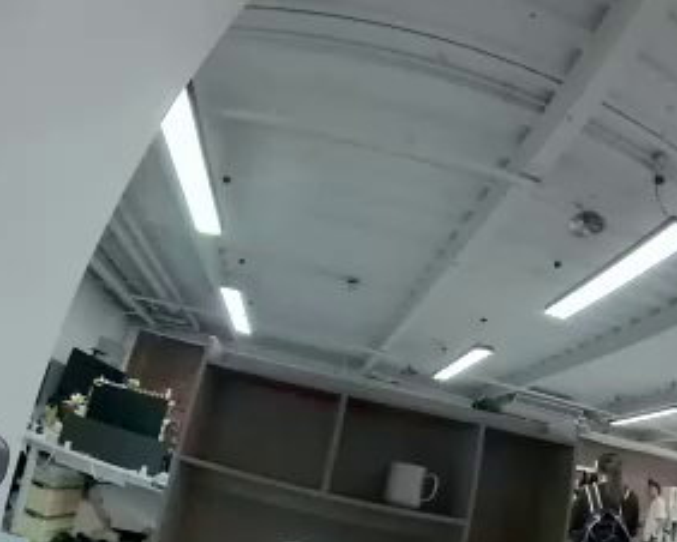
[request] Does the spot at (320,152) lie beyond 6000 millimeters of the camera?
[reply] no
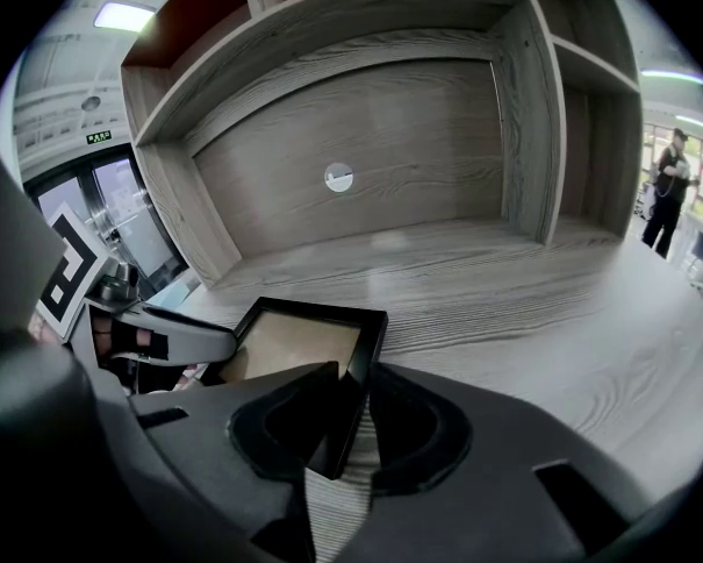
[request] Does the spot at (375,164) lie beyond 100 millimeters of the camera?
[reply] yes
